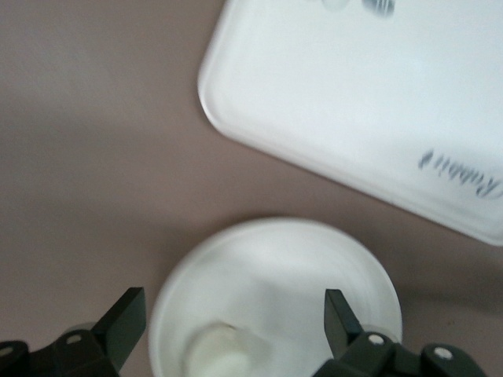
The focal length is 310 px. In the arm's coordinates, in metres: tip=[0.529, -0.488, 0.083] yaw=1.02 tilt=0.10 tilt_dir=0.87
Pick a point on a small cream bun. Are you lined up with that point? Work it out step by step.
Small cream bun: at (219, 353)
Where the gripper would land: (231, 262)
Error right in the image ≈ -0.011 m
Error up in the image ≈ -0.071 m
Image right, in the arm's axes = (cos(yaw), sin(yaw)) = (cos(1.02), sin(1.02)) = (0.523, 0.852)
Image up, in the arm's axes = (-sin(yaw), cos(yaw)) = (-0.852, 0.523)
Move = error right * image right + error up * image up = -0.011 * (0.523, 0.852) + (-0.071) * (-0.852, 0.523) = (0.055, -0.047) m
Goal = tip + move = (0.529, -0.488) + (0.055, -0.047) = (0.584, -0.535) m
Length of the move = sqrt(0.055^2 + (-0.047)^2) = 0.072 m
Lined up (within 0.02 m)? 0.072 >= 0.02, so no
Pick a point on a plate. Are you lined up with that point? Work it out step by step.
Plate: at (314, 252)
Where the gripper would land: (231, 262)
Error right in the image ≈ 0.066 m
Error up in the image ≈ 0.005 m
Image right, in the arm's axes = (cos(yaw), sin(yaw)) = (cos(1.02), sin(1.02)) = (0.523, 0.852)
Image up, in the arm's axes = (-sin(yaw), cos(yaw)) = (-0.852, 0.523)
Move = error right * image right + error up * image up = 0.066 * (0.523, 0.852) + 0.005 * (-0.852, 0.523) = (0.030, 0.059) m
Goal = tip + move = (0.529, -0.488) + (0.030, 0.059) = (0.559, -0.429) m
Length of the move = sqrt(0.030^2 + 0.059^2) = 0.066 m
Lined up (within 0.02 m)? 0.066 >= 0.02, so no
